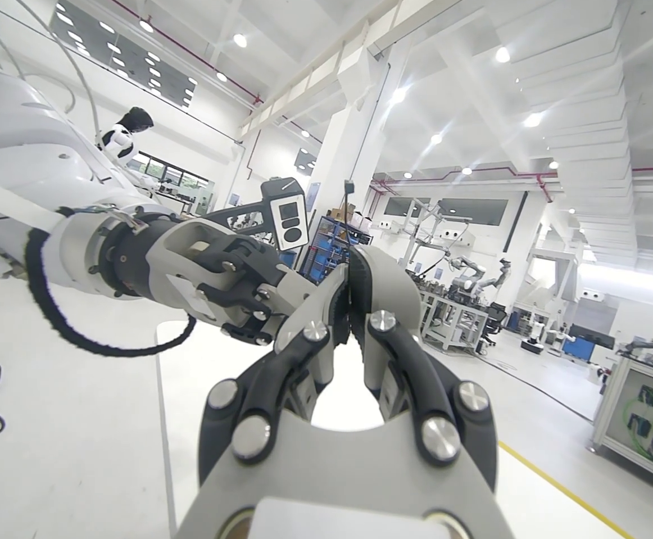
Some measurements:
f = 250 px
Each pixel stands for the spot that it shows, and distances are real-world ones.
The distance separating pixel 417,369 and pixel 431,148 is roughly 7.10 metres.
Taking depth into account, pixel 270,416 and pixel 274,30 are 7.43 metres apart.
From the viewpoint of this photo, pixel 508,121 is 4.30 metres away.
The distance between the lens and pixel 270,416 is 0.06 metres.
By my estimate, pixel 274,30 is 5.30 metres from the camera.
